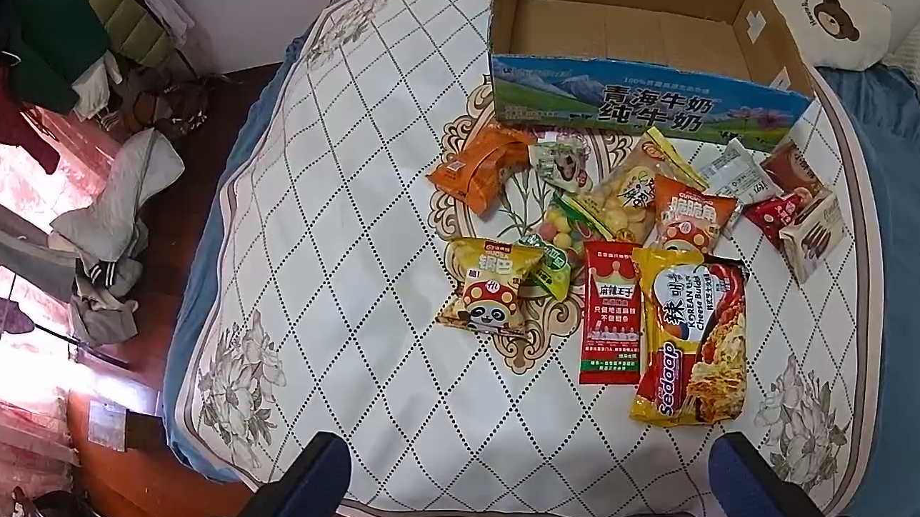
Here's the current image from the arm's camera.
Find the distance between the small red packet at pixel (609, 352) and the camera. Give it in inches.
=> 15.4 inches
Actual length of the small red packet at pixel (609, 352), please. Give it in inches.
=> 5.1 inches
The quilted white cover at pixel (458, 426) and the brown cardboard box at pixel (617, 36): which one is nearer to the camera?
=> the quilted white cover
Looking at the small red packet at pixel (609, 352), how wide is it? Give it in inches.
=> 2.0 inches
Where along the depth axis is the orange packet at pixel (474, 175), counting from the camera? Give it in inches.
=> 16.0 inches
